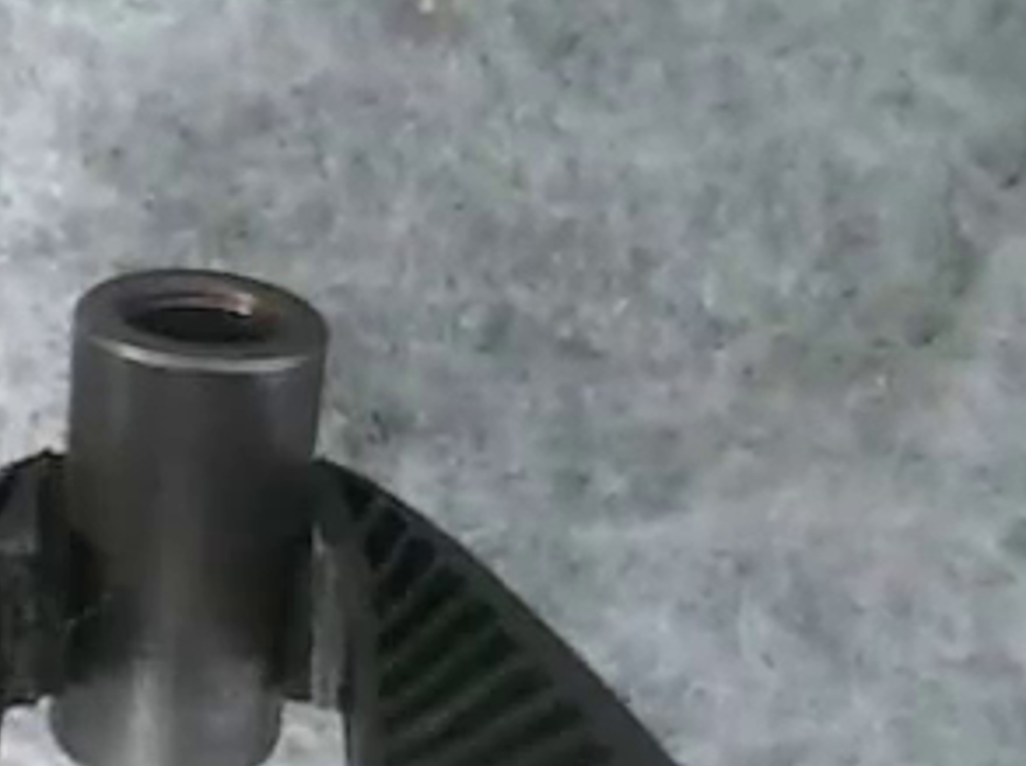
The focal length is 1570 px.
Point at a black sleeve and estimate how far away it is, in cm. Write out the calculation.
Location: (197, 410)
Edges: (72, 522), (310, 538)
Size in the image = sqrt((310 - 72)^2 + (538 - 522)^2) = 239 px
Actual size: about 1.7 cm
Distance = focal length * actual size / size in the image = 1570 * 1.7 / 239 = 11.2 cm
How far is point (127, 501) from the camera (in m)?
0.11
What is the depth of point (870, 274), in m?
0.13
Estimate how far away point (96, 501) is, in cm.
11.1
